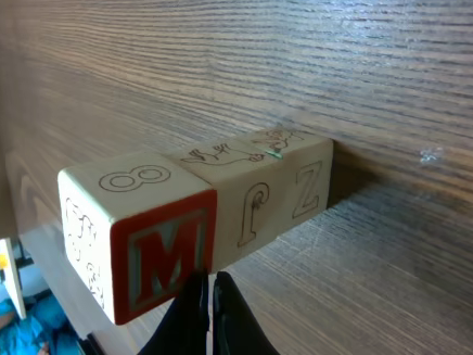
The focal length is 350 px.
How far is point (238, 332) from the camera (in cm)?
6.1
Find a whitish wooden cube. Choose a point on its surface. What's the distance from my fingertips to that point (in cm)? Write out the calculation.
Where the fingertips would meet: pixel (209, 287), depth: about 9.5 cm
Whitish wooden cube: pixel (138, 203), depth: about 7.9 cm
Ahead = object depth - fingertip depth = 7.9 - 9.5 = -1.6 cm
Right of the fingertips: about -1.6 cm
Down from the fingertips: about -2.5 cm
Total distance = sqrt(ahead^2 + right^2 + down^2) = sqrt((-1.6)^2 + (-1.6)^2 + (-2.5)^2) = 3.4 cm
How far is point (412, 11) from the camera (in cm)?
10.2
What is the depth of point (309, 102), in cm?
13.5
